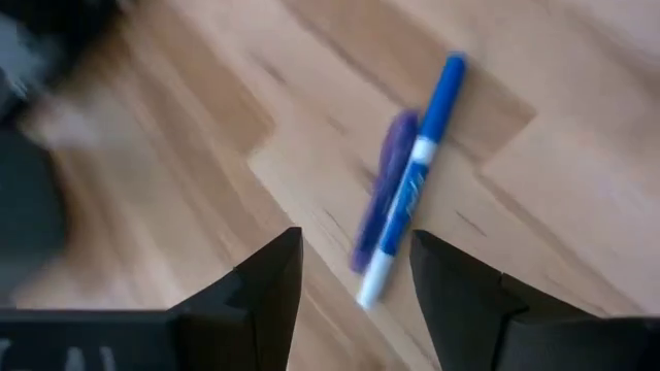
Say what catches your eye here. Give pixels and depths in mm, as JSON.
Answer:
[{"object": "blue marker", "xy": [413, 180], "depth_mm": 171}]

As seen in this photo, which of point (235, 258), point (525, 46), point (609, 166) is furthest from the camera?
point (235, 258)

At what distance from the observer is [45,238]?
0.809 ft

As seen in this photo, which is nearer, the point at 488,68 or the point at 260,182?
the point at 488,68

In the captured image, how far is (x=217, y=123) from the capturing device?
0.774 ft

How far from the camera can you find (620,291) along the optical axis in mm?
142

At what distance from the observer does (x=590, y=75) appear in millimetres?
160

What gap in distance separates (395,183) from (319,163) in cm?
5.1

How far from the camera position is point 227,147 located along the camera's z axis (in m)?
0.23

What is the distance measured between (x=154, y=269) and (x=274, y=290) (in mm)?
204

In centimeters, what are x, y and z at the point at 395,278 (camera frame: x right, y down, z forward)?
(3.3, 4.7, 17.5)

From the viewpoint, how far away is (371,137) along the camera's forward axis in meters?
0.19

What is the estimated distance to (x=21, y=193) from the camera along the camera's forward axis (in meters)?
0.24

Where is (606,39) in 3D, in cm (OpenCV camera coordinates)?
(13.3, -7.2, 16.0)

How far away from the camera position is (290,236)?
0.320ft

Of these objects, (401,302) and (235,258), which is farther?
(235,258)

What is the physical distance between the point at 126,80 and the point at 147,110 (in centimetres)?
4.3

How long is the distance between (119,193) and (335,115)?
0.602ft
